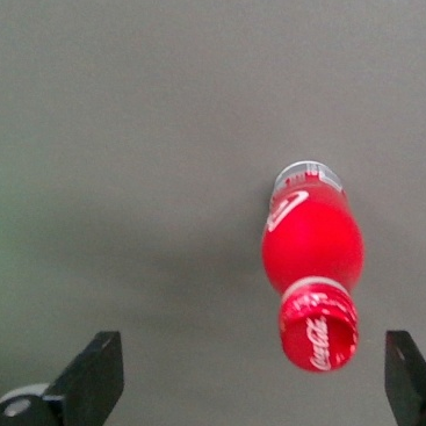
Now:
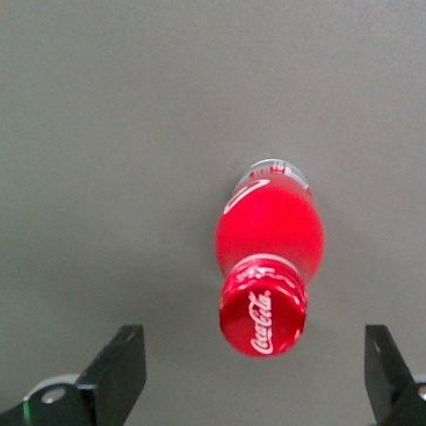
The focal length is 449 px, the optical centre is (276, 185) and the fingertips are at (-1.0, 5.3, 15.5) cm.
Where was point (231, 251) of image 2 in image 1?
[282, 273]
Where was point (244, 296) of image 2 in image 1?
[302, 321]
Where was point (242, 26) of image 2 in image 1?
[263, 31]
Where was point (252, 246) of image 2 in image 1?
[302, 269]
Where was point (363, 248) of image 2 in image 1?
[397, 239]
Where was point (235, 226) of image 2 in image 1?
[283, 248]
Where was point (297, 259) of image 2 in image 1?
[343, 276]
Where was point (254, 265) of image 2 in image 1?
[307, 290]
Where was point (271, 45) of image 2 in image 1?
[294, 49]
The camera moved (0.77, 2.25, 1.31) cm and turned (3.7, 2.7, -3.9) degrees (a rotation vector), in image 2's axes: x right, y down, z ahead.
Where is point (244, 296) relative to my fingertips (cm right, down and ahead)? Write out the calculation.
Same point in image 1: (302, 321)
Lens distortion: small
Corrected for the turn = (302, 321) rotated by (-3.7, -2.7, 3.9) degrees = (271, 354)
Shift in y = 354 − 296 = 58 px
Pixels from centre = 354 − 185 = 169 px
Depth = (focal length × move down − pixels from centre × move ahead) ÷ shift = (449 × 2.25 − 169 × 1.31) ÷ 58 = (1010.25 − 221.39) ÷ 58 = 788.86 ÷ 58 = 13.6 cm
Right of the camera = (x − centre x) × depth ÷ focal length = (244 − 276) × 13.6 ÷ 449 = -1.0 cm
Down from the camera = (y − centre y) × depth ÷ focal length = (296 − 185) × 13.6 ÷ 449 = 3.4 cm
From the fingertips = (right, down, depth) − fingertips = (-1.0, 3.4, 13.6) − (-1.0, 5.3, 15.5) = (0.0, -1.9, -1.9) cm
Between the fingers? no
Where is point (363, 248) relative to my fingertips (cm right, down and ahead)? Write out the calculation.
Same point in image 1: (397, 239)
Lens distortion: small
Corrected for the turn = (397, 239) rotated by (-3.7, -2.7, 3.9) degrees = (371, 275)
Shift in y = 275 − 248 = 27 px
Pixels from centre = 275 − 185 = 90 px
Depth = (focal length × move down − pixels from centre × move ahead) ÷ shift = (449 × 2.25 − 90 × 1.31) ÷ 27 = (1010.25 − 117.9) ÷ 27 = 892.35 ÷ 27 = 33.1 cm
Right of the camera = (x − centre x) × depth ÷ focal length = (363 − 276) × 33.1 ÷ 449 = 6.4 cm
Down from the camera = (y − centre y) × depth ÷ focal length = (248 − 185) × 33.1 ÷ 449 = 4.6 cm
From the fingertips = (right, down, depth) − fingertips = (6.4, 4.6, 33.1) − (-1.0, 5.3, 15.5) = (7.4, -0.7, 17.6) cm
Between the fingers? no
